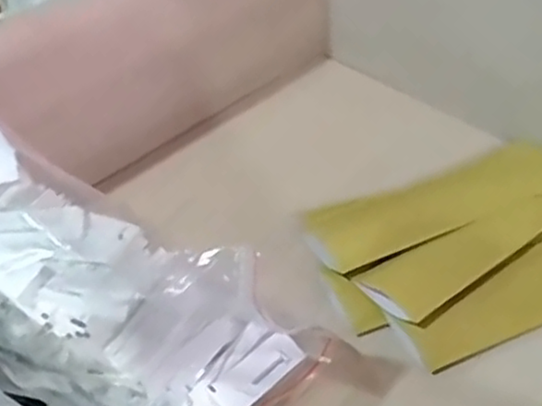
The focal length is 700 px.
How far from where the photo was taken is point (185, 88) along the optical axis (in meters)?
0.783

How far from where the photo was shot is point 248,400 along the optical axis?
20.31 inches

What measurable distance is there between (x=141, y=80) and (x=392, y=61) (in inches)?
11.56

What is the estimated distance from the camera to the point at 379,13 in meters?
0.809

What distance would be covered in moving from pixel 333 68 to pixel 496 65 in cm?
18.9

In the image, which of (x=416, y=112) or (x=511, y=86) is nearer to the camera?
(x=511, y=86)

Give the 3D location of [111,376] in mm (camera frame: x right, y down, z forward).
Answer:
(-111, 121, 474)

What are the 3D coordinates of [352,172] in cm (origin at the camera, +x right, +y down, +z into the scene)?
(10.4, -3.9, 91.0)

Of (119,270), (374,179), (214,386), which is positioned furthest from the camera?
(374,179)

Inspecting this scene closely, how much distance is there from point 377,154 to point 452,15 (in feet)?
0.649

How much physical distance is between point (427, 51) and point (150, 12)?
308mm

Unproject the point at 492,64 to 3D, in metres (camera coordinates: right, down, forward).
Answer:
(0.229, -0.144, 0.753)

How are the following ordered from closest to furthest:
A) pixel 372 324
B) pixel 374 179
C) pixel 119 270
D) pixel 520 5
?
1. pixel 119 270
2. pixel 372 324
3. pixel 520 5
4. pixel 374 179

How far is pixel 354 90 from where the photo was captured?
856mm

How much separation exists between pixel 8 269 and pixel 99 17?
0.359 metres

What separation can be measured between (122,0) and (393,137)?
1.180 ft

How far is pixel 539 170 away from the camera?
730 millimetres

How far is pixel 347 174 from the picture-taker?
914mm

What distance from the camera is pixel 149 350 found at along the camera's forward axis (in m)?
0.481

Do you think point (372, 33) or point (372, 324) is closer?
point (372, 324)

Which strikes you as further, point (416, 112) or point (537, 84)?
point (416, 112)

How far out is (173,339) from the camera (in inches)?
19.45

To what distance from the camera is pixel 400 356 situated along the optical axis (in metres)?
0.581
